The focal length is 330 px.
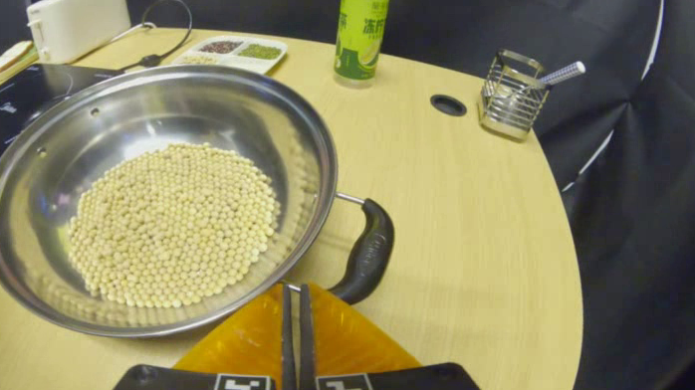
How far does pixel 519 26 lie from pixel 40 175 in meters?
0.848

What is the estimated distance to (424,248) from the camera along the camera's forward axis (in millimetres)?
266

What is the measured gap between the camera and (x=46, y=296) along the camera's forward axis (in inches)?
4.75

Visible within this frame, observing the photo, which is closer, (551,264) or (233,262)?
(233,262)

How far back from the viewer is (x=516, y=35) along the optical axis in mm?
552

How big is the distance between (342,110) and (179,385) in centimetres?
38.2

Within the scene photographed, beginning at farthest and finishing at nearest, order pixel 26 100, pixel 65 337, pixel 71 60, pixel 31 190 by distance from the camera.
pixel 71 60 > pixel 26 100 > pixel 31 190 > pixel 65 337

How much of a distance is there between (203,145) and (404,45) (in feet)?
1.779

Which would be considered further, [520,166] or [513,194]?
[520,166]

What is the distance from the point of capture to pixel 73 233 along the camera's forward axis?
18.8 cm

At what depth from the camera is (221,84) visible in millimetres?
267

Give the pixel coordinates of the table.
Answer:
(477, 247)

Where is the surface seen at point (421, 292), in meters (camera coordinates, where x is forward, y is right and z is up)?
(0.236, 0.060, -0.086)

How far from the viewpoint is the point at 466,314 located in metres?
0.225

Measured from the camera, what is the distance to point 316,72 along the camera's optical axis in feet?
1.517

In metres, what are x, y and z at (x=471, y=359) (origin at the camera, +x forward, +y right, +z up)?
(0.198, 0.099, -0.141)

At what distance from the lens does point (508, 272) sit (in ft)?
0.839

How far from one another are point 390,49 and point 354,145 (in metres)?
0.424
